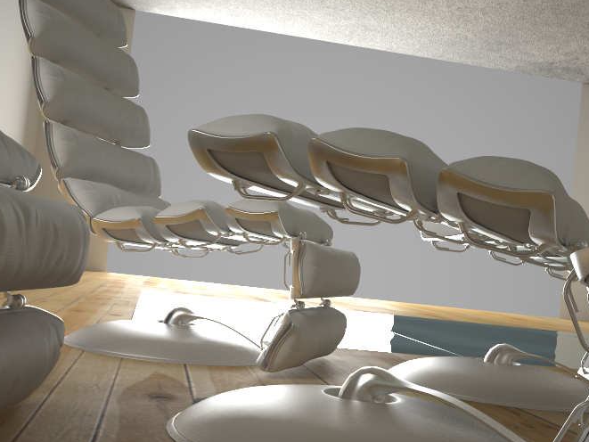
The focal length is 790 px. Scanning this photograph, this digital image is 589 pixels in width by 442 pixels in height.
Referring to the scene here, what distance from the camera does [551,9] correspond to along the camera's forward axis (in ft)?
20.3

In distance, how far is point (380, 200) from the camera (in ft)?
3.57

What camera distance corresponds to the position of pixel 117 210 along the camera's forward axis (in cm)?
180

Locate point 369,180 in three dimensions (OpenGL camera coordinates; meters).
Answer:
(0.09, 0.05, -0.91)

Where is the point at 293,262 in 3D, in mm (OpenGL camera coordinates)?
(-2, -88, -1676)

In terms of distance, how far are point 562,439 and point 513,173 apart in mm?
690

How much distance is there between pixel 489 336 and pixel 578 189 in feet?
15.6

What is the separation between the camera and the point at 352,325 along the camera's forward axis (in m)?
3.60

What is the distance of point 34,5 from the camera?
1897mm

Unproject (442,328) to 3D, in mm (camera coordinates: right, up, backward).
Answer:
(780, -566, -4139)

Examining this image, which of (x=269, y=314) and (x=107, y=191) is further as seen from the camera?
(x=269, y=314)

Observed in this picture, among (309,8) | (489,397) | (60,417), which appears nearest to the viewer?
(60,417)

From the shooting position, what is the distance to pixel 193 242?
1.92m

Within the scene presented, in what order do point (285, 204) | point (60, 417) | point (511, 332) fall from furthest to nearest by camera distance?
point (511, 332) → point (285, 204) → point (60, 417)

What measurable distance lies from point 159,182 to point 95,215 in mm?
520

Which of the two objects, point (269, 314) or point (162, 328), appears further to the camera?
point (269, 314)

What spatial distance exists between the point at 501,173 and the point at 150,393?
30.7 inches

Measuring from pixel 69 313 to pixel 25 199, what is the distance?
189 cm

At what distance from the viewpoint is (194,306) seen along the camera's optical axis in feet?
12.5

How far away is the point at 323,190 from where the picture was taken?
105cm

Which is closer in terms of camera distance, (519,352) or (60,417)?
(60,417)

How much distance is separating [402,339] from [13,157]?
226cm

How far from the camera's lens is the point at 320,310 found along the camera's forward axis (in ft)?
6.56
